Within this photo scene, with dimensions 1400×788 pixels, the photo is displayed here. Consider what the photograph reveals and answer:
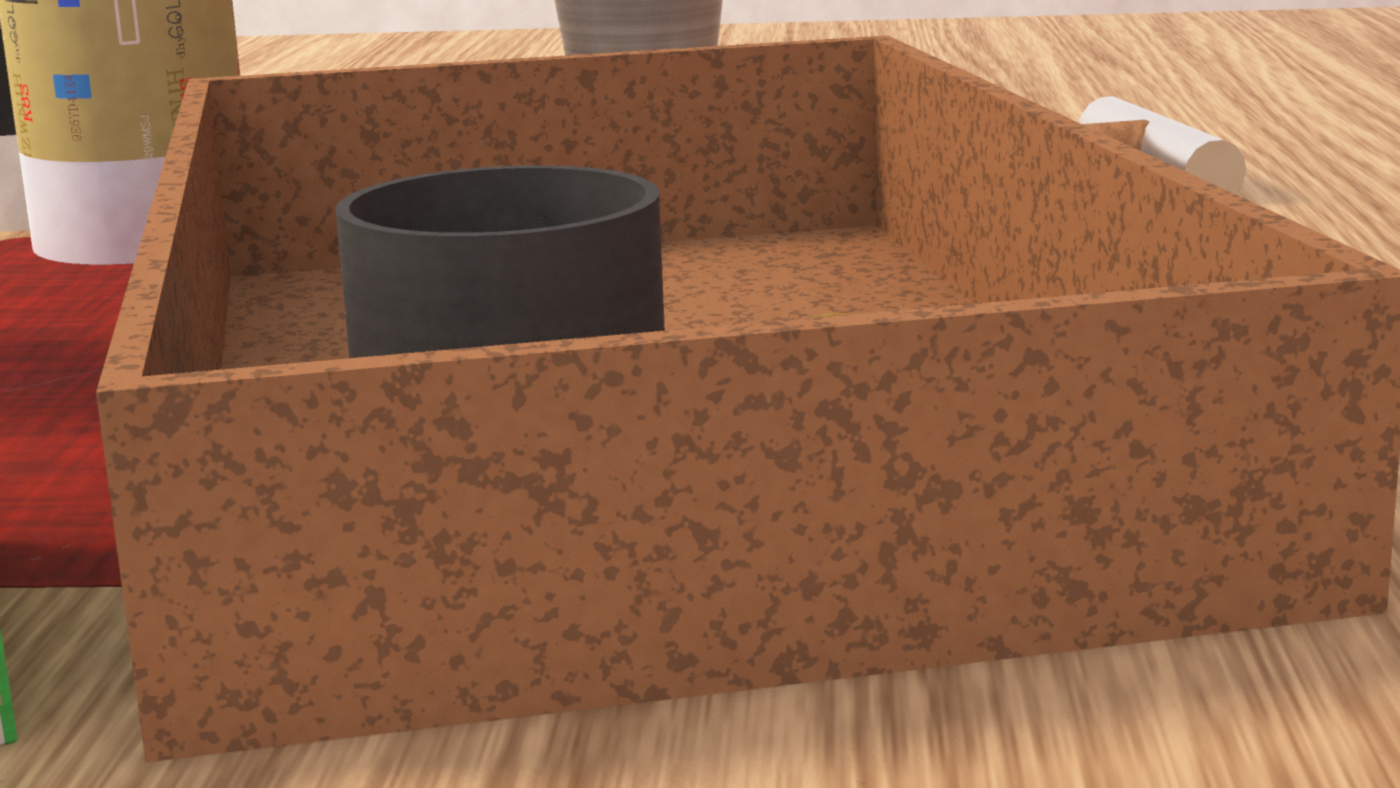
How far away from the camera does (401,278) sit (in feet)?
1.403

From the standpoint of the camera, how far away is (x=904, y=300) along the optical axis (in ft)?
2.208

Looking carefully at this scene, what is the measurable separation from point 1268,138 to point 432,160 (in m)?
0.414

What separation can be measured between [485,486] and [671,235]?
0.389 meters

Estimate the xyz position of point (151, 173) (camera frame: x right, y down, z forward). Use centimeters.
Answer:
(-20.9, -8.4, 76.5)

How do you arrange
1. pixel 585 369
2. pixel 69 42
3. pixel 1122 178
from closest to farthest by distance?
pixel 585 369 < pixel 1122 178 < pixel 69 42

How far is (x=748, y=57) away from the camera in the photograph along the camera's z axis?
29.46 inches

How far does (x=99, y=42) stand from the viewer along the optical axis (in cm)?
74.6

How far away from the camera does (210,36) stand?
77.0 centimetres

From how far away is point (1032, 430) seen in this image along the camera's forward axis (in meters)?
0.402

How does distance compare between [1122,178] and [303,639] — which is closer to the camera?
[303,639]

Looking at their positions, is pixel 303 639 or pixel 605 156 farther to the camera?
pixel 605 156

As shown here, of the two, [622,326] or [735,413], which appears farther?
[622,326]

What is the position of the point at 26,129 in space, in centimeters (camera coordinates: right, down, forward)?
(-25.9, -10.2, 77.0)

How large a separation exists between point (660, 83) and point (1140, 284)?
0.267 m

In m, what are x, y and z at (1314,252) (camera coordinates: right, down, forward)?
(0.133, -0.031, 0.433)

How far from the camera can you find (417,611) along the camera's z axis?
0.388 m

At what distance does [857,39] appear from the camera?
0.756 m

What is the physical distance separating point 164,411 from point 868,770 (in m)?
0.146

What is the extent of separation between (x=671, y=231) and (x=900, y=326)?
37.9 cm

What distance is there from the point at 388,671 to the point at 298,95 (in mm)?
377

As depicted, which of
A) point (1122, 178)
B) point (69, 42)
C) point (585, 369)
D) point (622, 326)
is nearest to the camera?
point (585, 369)

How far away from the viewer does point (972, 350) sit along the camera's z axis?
1.294 ft
